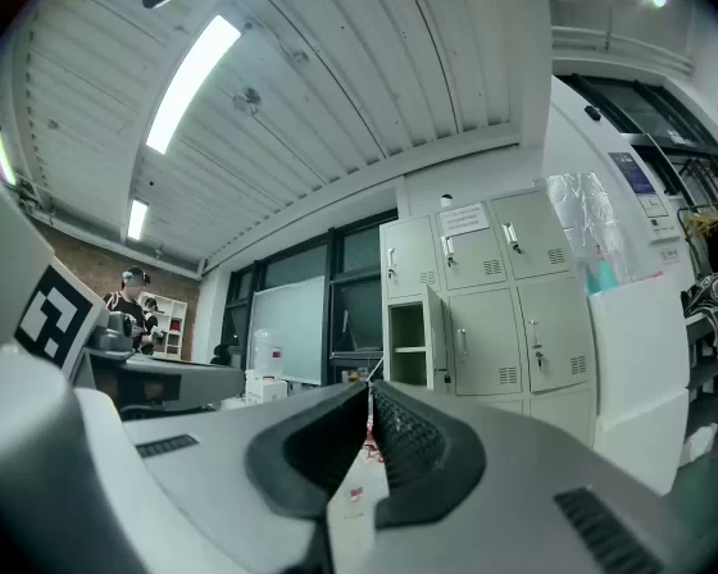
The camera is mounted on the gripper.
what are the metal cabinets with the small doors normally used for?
They're for locking away personal belongings or equipment.
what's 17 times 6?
102
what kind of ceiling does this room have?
white corrugated panels
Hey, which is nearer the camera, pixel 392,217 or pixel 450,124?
Pixel 450,124.
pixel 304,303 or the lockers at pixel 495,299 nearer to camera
The lockers at pixel 495,299.
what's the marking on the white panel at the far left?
black and white square fiducial-style tag
